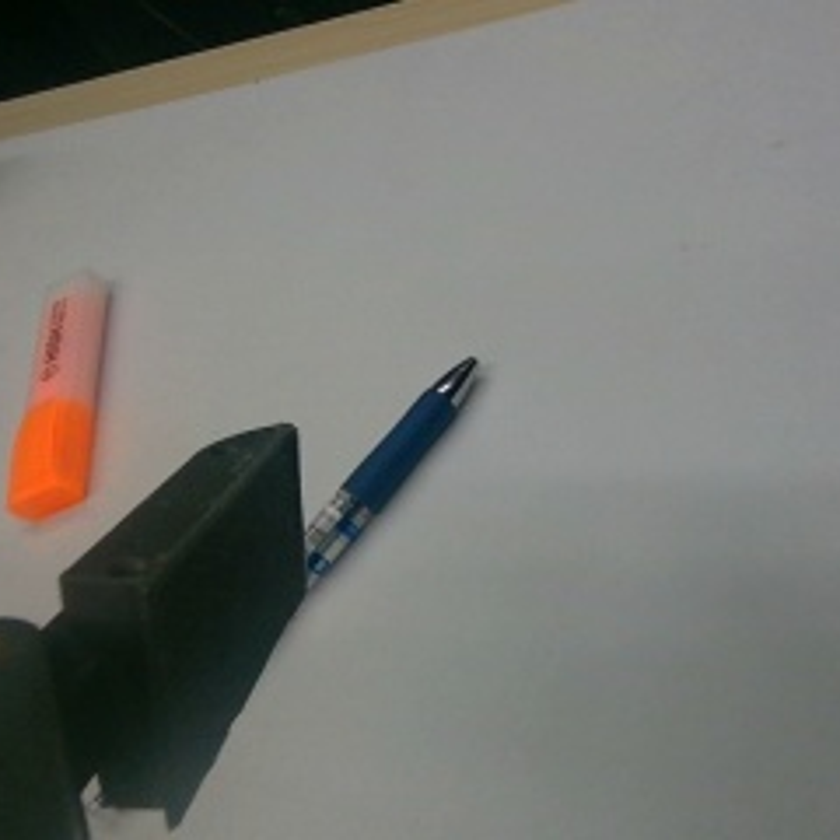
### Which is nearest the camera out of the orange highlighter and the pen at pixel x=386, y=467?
The pen.

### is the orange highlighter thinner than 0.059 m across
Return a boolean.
True

